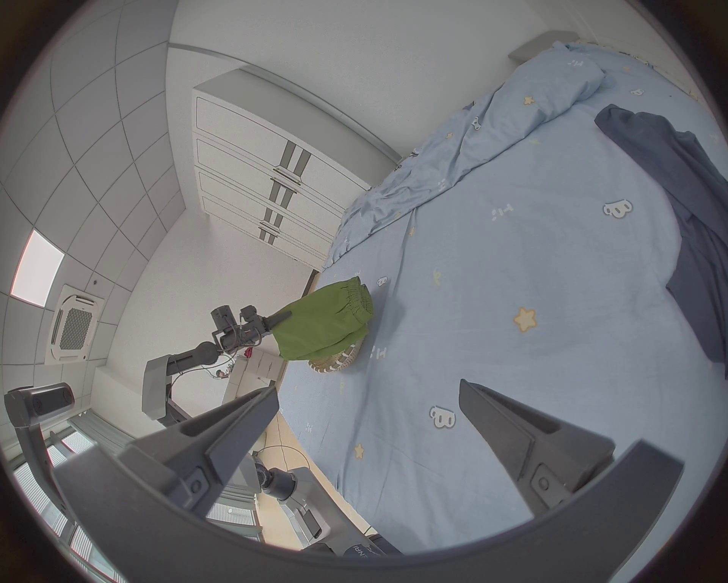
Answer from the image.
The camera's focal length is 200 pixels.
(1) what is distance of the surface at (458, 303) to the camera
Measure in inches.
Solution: About 14.1 inches
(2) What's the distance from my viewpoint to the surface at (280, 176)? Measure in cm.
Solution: About 132.9 centimetres
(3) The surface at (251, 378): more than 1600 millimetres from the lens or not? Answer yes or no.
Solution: Yes
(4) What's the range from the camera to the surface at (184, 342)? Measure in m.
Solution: About 2.502 metres
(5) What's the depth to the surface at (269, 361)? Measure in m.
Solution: About 2.960 metres
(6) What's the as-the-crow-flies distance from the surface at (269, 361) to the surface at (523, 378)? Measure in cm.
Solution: About 342.5 centimetres
